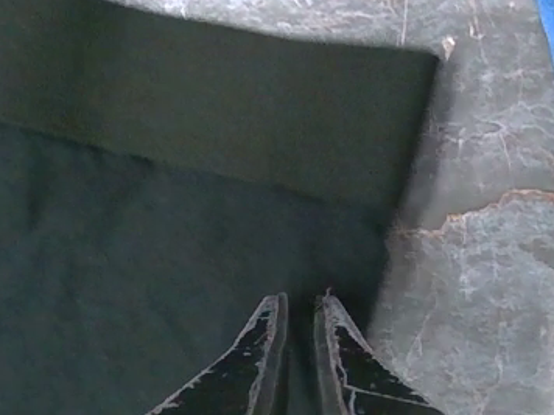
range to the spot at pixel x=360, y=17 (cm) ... 17
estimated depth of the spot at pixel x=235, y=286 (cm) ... 17
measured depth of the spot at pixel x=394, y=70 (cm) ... 16
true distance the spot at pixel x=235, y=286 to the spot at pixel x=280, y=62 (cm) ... 6
